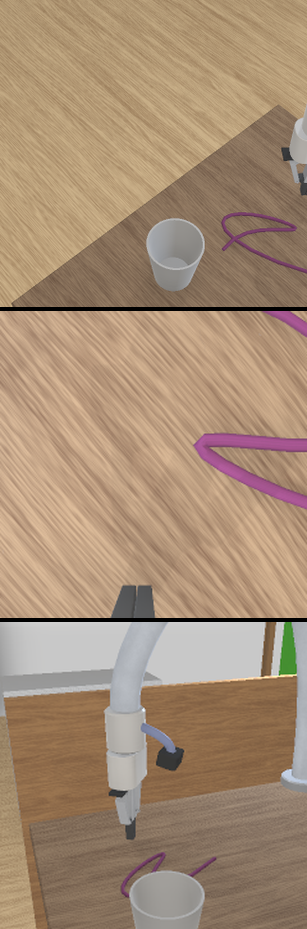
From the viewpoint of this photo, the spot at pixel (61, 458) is 16.1 cm away.
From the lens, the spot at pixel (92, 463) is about 16.1 cm away.
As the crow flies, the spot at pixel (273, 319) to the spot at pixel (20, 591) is 17.9 cm.
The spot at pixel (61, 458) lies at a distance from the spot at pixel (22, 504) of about 2.9 cm.
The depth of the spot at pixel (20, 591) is 16.8 cm.
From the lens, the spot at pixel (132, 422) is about 15.9 cm away.
